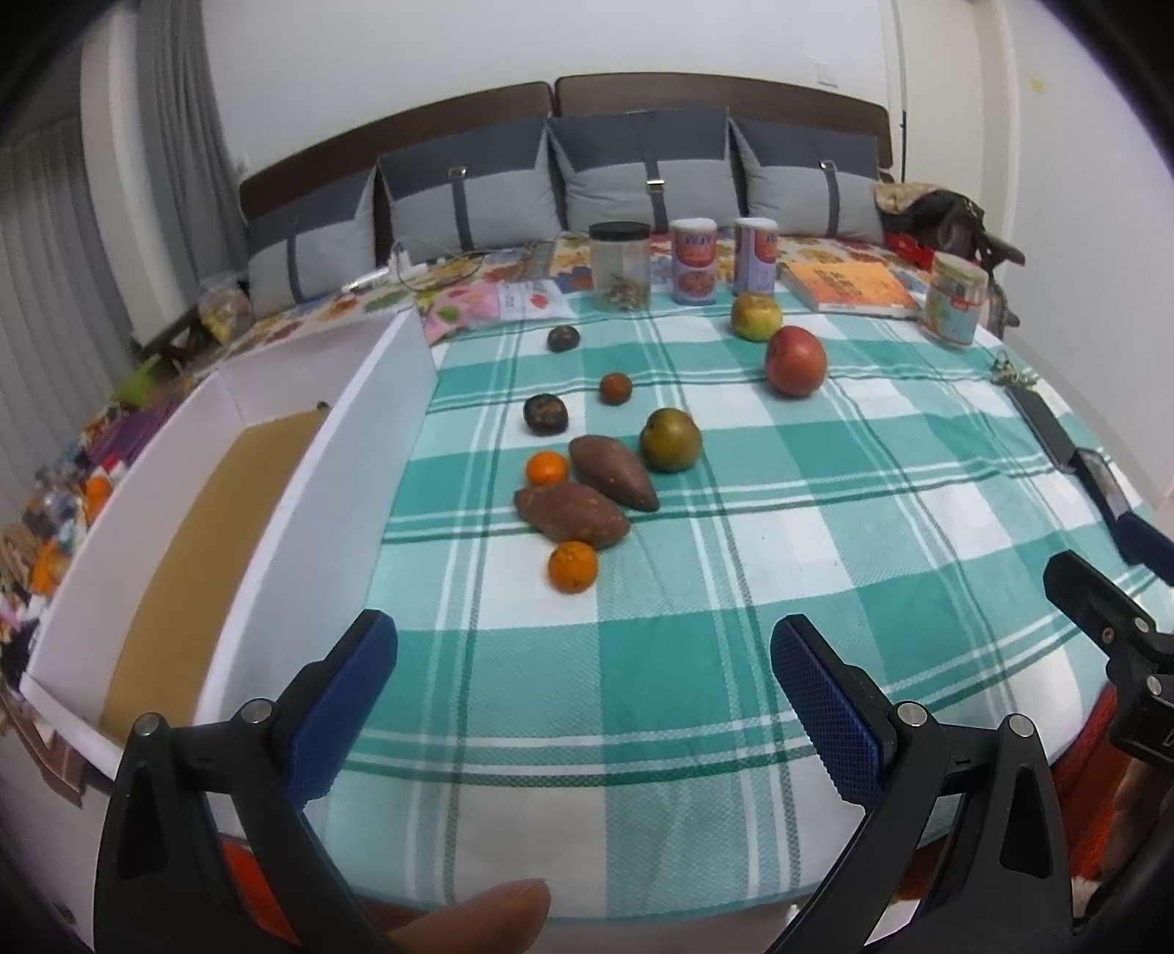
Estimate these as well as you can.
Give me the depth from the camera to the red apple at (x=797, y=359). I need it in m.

0.375 meters, roughly.

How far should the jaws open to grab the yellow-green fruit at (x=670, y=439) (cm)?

4.7 centimeters or so.

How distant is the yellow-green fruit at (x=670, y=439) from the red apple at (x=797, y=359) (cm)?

Just about 16.3 centimeters.

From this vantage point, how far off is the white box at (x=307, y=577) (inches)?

It's about 9.0 inches away.

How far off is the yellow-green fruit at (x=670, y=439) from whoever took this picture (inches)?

I'd say 13.0 inches.

